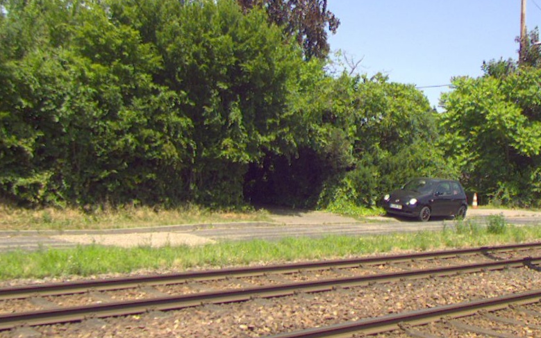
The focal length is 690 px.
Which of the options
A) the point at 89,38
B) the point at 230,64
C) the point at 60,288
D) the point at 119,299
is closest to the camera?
the point at 119,299

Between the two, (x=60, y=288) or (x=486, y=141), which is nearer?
(x=60, y=288)

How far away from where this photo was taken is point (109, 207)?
18744mm

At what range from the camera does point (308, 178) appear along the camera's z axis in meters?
26.6

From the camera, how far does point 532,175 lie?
32362mm

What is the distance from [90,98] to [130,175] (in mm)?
2392

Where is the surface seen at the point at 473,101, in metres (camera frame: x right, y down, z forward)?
(9.93, -3.16, 33.73)

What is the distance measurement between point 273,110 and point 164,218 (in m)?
5.12

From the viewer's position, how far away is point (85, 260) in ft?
33.1

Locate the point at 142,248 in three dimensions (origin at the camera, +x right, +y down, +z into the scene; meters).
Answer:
(-2.11, 1.25, 11.30)

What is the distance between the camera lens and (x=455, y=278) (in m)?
10.3

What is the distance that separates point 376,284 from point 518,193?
82.9ft

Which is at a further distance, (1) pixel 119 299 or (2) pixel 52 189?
(2) pixel 52 189

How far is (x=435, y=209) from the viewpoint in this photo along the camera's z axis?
80.0ft

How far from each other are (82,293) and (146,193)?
11322 mm

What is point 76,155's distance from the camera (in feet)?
58.9

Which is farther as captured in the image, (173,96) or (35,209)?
(173,96)

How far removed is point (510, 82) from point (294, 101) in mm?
15426

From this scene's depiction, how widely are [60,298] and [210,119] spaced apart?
480 inches

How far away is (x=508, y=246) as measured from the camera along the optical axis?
49.1ft

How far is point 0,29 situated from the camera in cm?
1554

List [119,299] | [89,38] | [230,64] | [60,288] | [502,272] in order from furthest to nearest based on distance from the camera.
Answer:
[230,64], [89,38], [502,272], [60,288], [119,299]

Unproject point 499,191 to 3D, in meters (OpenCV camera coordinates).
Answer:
(10.93, 1.01, 32.71)
